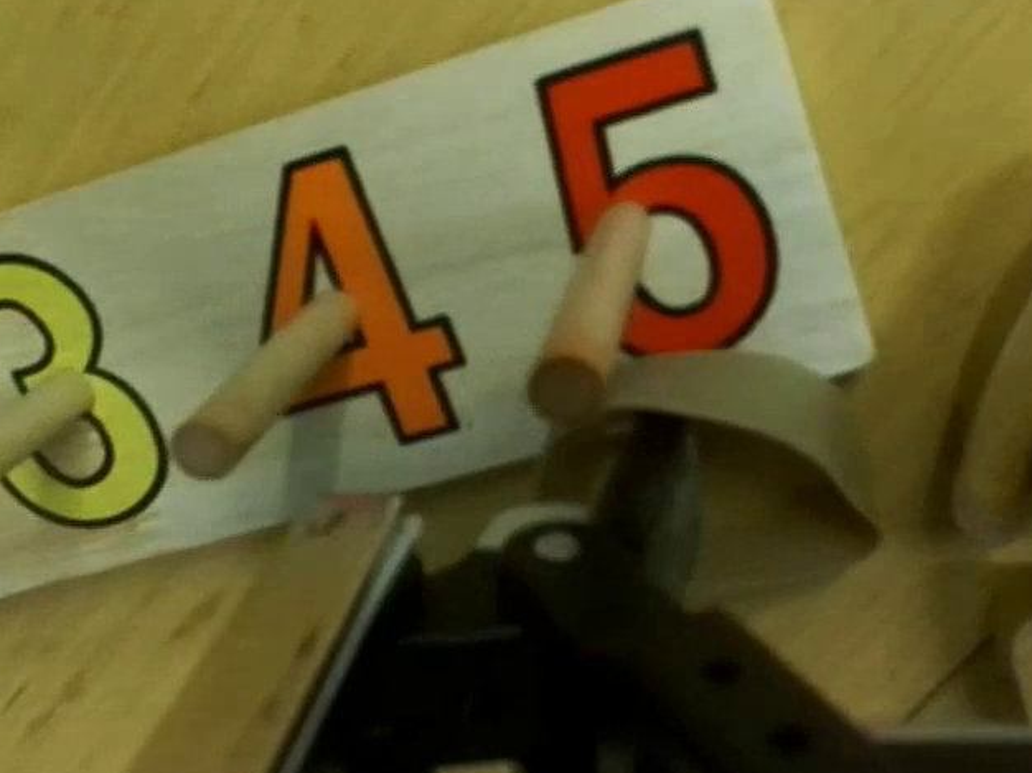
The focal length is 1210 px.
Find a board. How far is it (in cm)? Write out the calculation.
Position in the image: (417, 193)
Opposite edges: (155, 162), (254, 530)
Size in the image = sqrt((254 - 155)^2 + (530 - 162)^2) = 381 px
True size ≈ 5.4 cm
Distance from the camera = focal length * true size / size in the image = 1210 * 5.4 / 381 = 17.1 cm
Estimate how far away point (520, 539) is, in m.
0.12
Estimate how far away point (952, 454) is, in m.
0.17
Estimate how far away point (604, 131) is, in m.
0.15
